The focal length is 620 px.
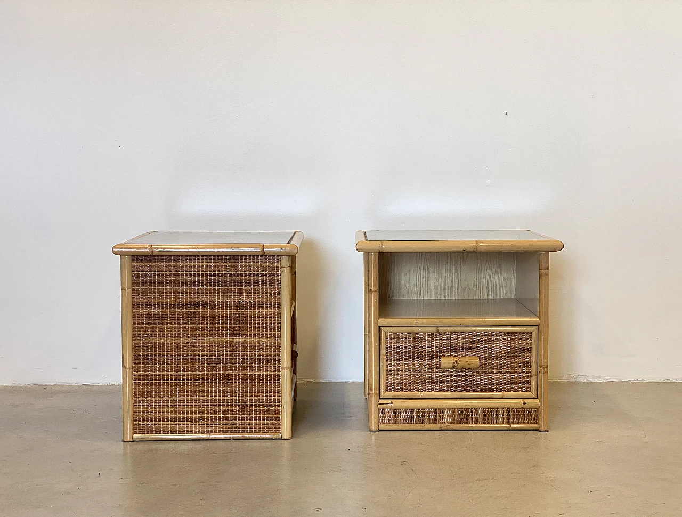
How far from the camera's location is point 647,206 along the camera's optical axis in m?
2.62

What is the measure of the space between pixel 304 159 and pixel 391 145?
364 millimetres

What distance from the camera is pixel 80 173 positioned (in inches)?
102

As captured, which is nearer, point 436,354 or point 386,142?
point 436,354

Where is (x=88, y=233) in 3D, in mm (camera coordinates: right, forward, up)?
(-1063, 2621, 104)

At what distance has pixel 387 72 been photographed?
2545 millimetres

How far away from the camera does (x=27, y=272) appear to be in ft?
8.63

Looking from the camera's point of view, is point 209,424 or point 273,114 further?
point 273,114

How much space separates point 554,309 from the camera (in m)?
2.66

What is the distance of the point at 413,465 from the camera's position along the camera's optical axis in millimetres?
1810

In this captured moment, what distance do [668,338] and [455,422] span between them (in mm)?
1185

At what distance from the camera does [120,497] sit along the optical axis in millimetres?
1611

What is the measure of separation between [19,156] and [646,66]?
8.56 ft

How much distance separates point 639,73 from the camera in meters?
2.56

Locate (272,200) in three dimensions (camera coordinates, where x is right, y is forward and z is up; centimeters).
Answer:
(-29, 260, 24)

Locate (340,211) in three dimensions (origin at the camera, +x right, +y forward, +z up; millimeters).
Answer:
(-1, 2611, 198)

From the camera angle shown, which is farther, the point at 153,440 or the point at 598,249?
the point at 598,249

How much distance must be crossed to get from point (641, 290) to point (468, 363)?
1.06 metres

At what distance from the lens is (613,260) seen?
8.66ft

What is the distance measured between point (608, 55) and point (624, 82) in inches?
5.2

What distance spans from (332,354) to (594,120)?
1466 millimetres
